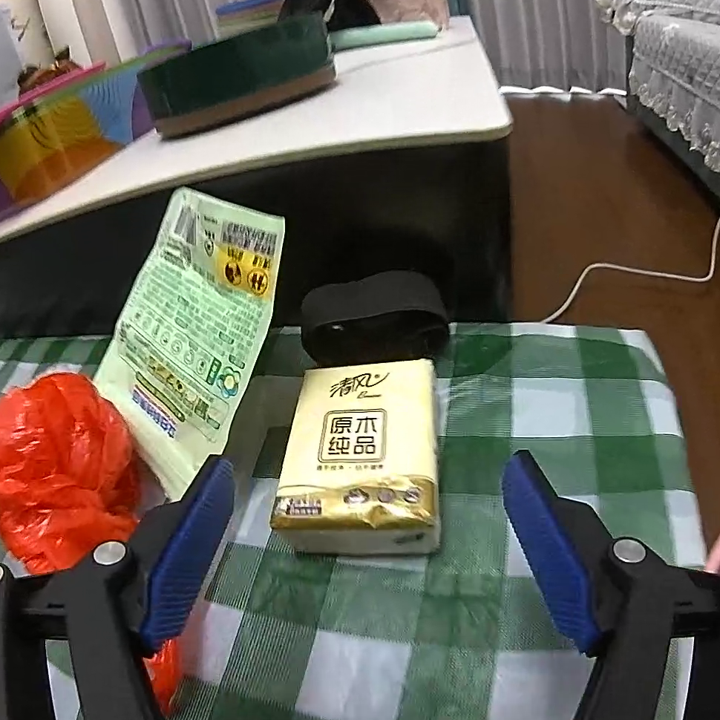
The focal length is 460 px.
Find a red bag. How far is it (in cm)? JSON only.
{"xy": [60, 462], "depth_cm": 12.8}
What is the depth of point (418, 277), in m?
0.200
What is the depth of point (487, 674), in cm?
11.0
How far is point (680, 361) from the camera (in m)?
0.533
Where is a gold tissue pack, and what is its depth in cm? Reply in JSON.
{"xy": [357, 489], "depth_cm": 14.1}
